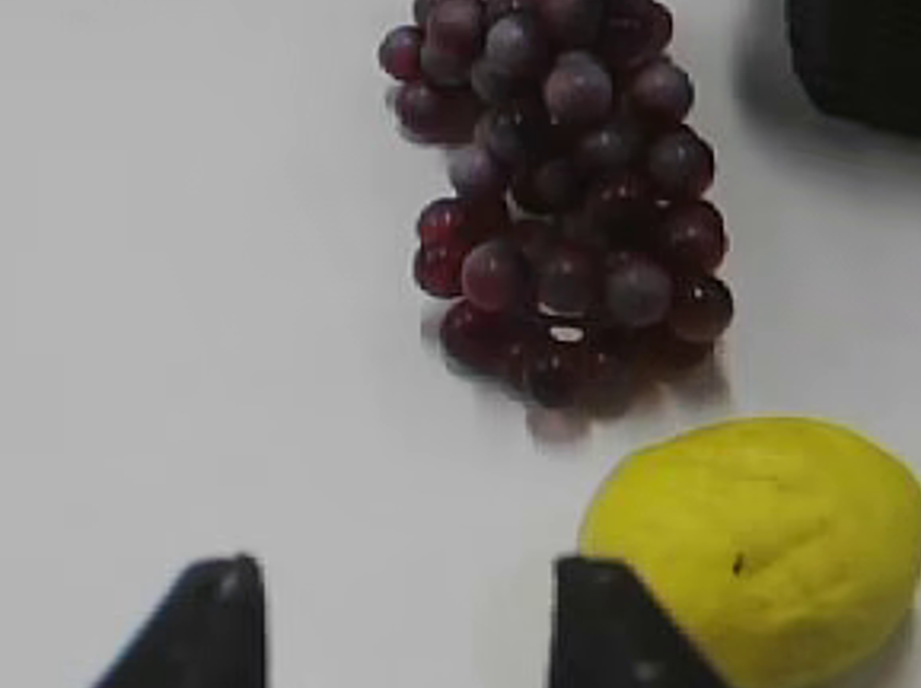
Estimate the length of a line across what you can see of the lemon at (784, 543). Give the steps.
Physical span ≈ 6.4 cm
Opposite edges: (667, 439), (895, 643)
Span in the image = √((895 − 667)² + (643 − 439)²) = 306 px
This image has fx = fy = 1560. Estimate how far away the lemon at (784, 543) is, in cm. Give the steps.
Depth = focal length × physical span / span in the image = 1560 × 6.4 / 306 = 32.6 cm
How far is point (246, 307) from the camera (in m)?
0.445
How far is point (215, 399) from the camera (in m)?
0.423
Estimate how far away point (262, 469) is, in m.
0.407
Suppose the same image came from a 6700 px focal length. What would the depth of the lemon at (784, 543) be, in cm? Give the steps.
Depth = focal length × physical span / span in the image = 6700 × 6.4 / 306 = 140.1 cm
